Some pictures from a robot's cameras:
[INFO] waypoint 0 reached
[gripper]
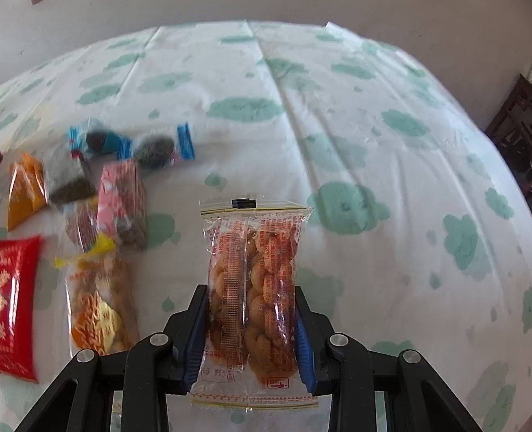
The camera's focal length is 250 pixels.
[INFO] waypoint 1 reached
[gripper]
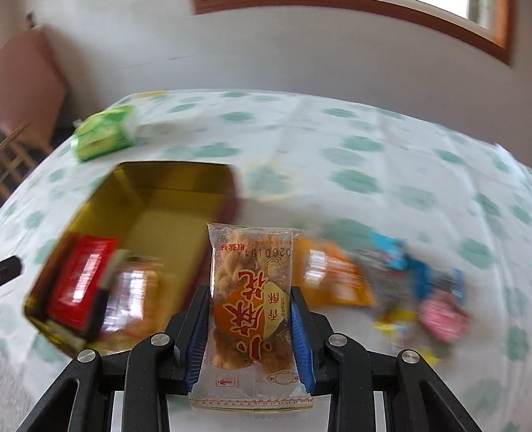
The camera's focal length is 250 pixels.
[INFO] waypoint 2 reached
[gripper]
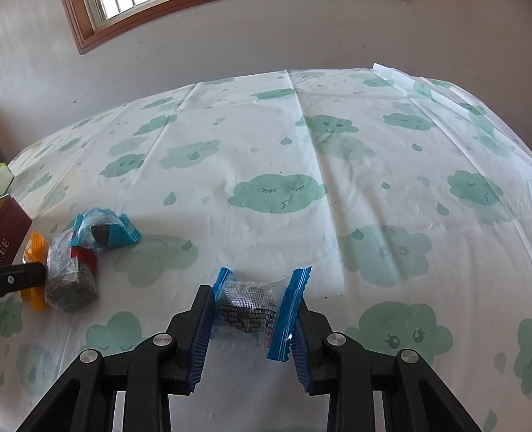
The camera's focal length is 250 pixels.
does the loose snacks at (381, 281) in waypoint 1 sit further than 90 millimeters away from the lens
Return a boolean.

true

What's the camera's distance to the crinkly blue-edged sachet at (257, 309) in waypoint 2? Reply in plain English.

100 millimeters.

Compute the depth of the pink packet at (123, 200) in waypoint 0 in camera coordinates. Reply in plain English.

Around 122 millimeters.

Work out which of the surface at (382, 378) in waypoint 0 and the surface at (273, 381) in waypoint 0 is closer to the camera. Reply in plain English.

The surface at (382, 378) in waypoint 0.

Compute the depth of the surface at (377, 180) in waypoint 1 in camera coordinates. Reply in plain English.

Roughly 317 millimeters from the viewpoint.

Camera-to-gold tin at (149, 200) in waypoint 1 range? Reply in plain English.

Depth: 309 millimeters.

